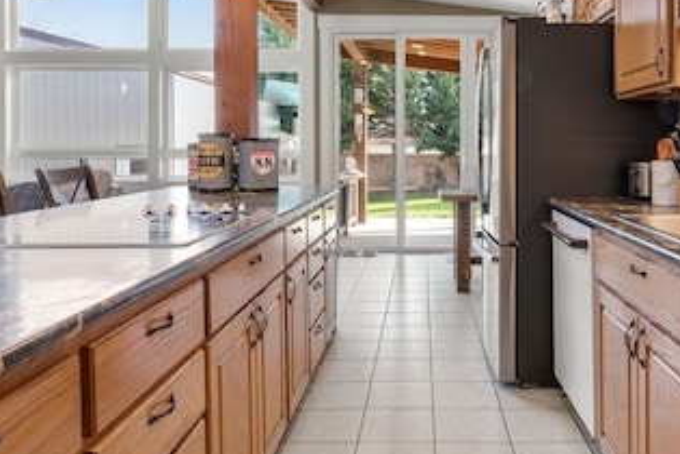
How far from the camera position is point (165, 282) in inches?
45.3

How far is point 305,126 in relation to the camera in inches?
244

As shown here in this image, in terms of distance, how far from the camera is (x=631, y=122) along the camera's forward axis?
2.44 meters

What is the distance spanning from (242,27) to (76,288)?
2.70 metres

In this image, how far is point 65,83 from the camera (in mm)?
6569

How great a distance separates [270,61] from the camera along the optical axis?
630 centimetres

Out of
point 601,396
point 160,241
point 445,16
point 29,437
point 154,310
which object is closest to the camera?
point 29,437

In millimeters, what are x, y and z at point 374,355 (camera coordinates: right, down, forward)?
(207, 651, 3211)

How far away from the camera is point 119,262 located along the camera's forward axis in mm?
1254

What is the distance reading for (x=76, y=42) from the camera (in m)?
6.52

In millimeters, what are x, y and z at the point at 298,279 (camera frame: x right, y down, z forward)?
(-138, 197, 2469)

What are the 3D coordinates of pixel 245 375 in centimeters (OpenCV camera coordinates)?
(-23, 39, 173)

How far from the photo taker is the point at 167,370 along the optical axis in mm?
1241

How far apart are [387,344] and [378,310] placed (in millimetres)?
732

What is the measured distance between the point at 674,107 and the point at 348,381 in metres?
1.93

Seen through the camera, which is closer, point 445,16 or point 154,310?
point 154,310

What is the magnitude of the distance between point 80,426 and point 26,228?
0.97 m

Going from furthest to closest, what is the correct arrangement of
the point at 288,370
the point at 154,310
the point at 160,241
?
the point at 288,370, the point at 160,241, the point at 154,310

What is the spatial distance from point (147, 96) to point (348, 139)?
2038 mm

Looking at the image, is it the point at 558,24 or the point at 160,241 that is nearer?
the point at 160,241

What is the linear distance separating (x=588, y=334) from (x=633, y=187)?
0.76 m

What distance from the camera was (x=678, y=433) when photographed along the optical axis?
1.28m
